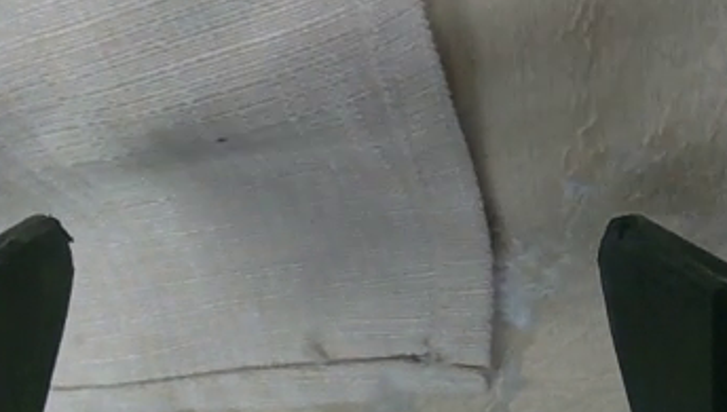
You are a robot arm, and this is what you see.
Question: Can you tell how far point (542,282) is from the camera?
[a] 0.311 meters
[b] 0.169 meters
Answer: b

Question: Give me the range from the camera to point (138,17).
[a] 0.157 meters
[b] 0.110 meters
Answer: a

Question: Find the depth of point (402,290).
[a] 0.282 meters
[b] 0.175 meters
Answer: b

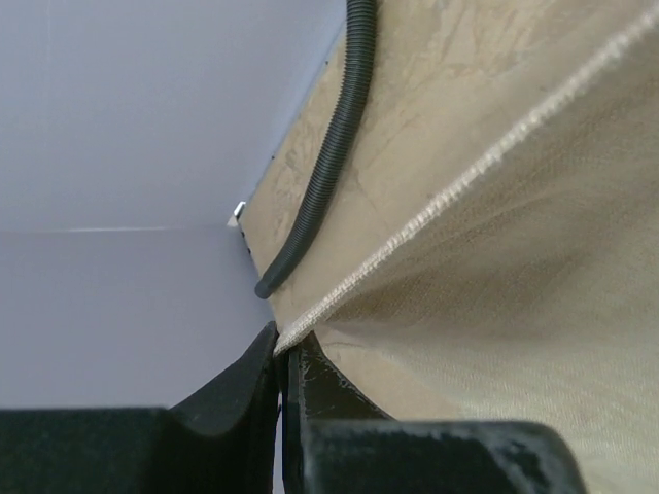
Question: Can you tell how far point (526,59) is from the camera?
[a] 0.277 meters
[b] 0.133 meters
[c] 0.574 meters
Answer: a

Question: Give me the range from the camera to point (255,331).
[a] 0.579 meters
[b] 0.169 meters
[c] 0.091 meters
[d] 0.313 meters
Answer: a

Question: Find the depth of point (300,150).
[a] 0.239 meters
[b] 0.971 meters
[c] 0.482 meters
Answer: c

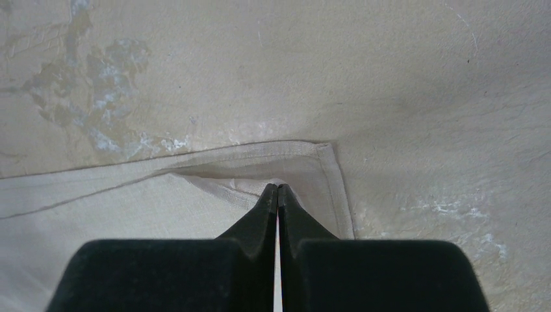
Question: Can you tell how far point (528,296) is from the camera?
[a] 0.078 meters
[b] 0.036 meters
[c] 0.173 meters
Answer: c

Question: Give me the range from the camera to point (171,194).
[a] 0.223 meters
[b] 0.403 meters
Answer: a

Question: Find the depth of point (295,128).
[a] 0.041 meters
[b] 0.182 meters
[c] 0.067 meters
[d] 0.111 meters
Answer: b

